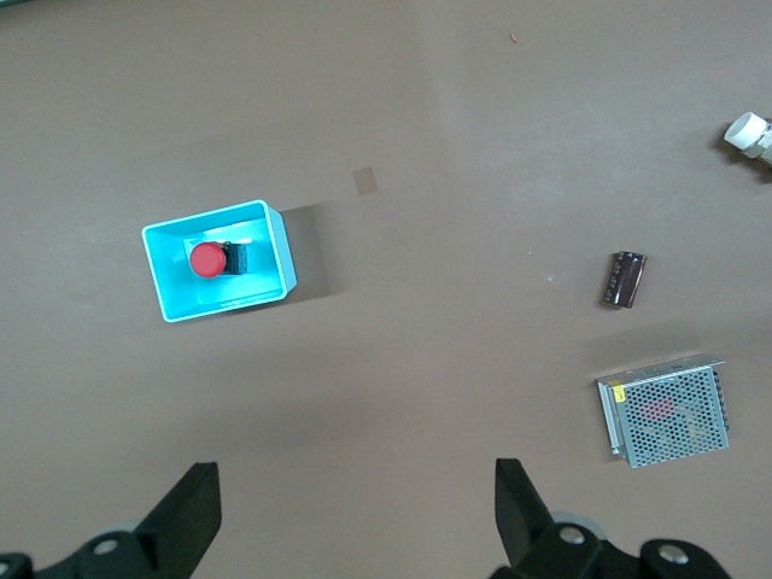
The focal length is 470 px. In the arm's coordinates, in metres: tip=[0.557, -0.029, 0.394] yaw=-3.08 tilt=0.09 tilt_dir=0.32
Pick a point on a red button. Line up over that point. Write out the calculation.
Red button: at (208, 256)
Spot straight below the gripper: (411, 309)
Gap right in the image ≈ -0.211 m
Gap up in the image ≈ 0.069 m
Image right, in the arm's axes = (cos(yaw), sin(yaw)) = (cos(-3.08), sin(-3.08)) = (-0.998, -0.062)
Image up, in the arm's axes = (-sin(yaw), cos(yaw)) = (0.062, -0.998)
Move = gap right × image right + gap up × image up = -0.211 × (-0.998, -0.062) + 0.069 × (0.062, -0.998) = (0.215, -0.056) m
New position = tip + move = (0.557, -0.029) + (0.215, -0.056) = (0.772, -0.085) m
Length of the move = √(0.215² + (-0.056)²) = 0.222 m
Lined up already (within 0.02 m)? 0.222 ≥ 0.02, so no
